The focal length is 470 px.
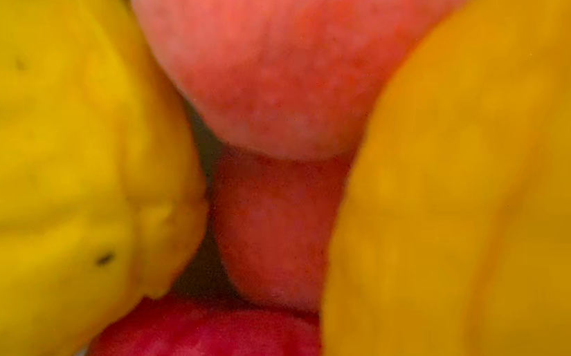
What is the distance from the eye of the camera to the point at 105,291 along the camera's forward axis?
0.060 m

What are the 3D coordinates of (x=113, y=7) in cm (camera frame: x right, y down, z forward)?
(-2.4, -2.2, 6.3)

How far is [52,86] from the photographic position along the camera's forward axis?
0.181 ft

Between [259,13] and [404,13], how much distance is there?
17mm

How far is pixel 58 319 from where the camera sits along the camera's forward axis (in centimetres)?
5.7

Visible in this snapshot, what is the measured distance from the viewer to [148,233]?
6.2cm

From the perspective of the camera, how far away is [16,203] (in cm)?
5.1

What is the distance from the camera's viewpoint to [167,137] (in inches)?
2.48

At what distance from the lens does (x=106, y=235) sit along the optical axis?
57 mm

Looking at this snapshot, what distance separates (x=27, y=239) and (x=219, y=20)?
0.033 metres

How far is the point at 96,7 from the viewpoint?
0.061 meters

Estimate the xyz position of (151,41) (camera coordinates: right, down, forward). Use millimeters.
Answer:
(-18, -16, 60)

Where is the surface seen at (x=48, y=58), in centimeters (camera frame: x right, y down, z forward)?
(-3.0, -1.4, 5.6)

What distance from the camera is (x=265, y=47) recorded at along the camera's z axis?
57 mm
